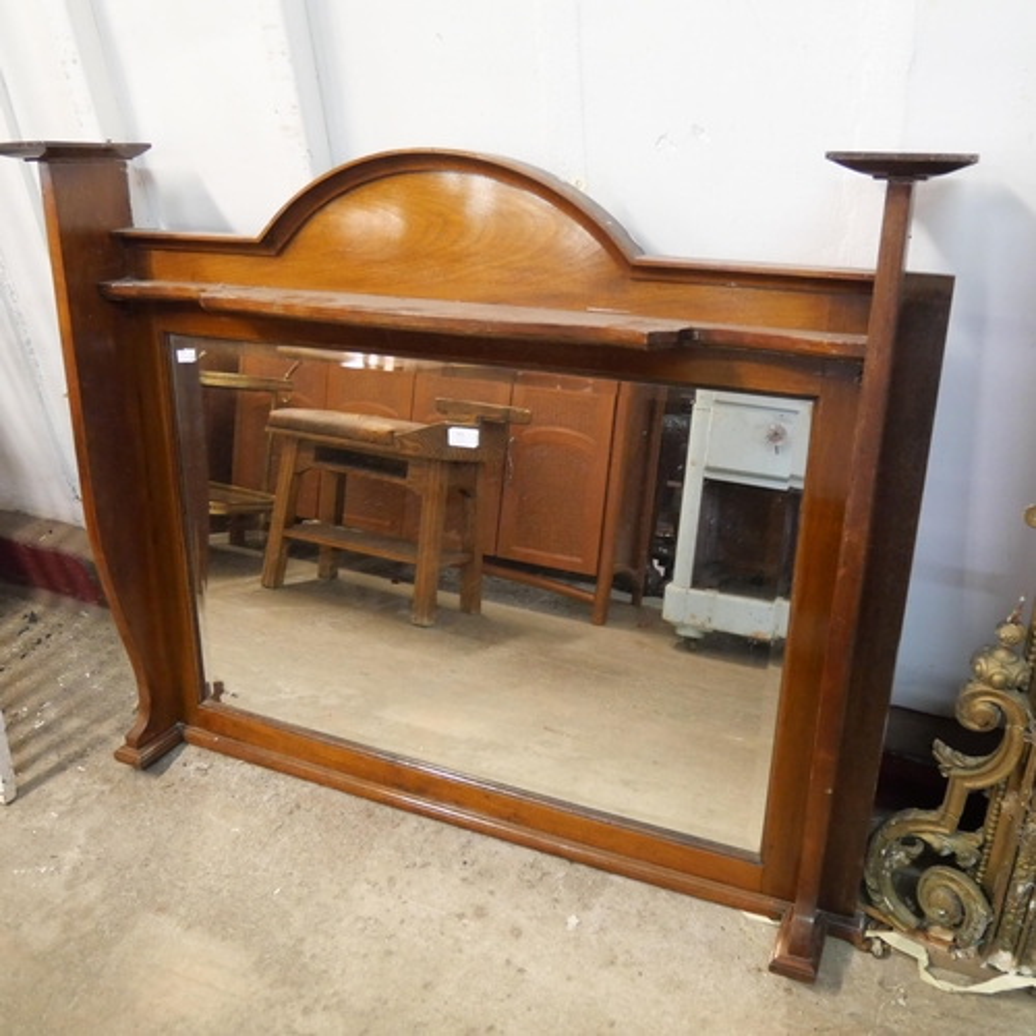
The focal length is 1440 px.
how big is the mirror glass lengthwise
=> roughly 0.90 metres
